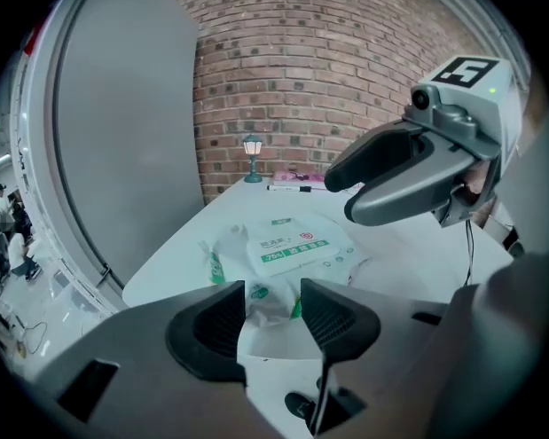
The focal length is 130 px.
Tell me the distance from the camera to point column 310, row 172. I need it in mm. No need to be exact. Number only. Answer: 585
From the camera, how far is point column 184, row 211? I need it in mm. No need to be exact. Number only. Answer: 462
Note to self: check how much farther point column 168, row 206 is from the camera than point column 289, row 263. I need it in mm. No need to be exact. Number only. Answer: 255
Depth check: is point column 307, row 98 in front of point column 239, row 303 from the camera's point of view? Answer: No.
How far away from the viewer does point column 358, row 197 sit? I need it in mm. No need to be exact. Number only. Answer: 79
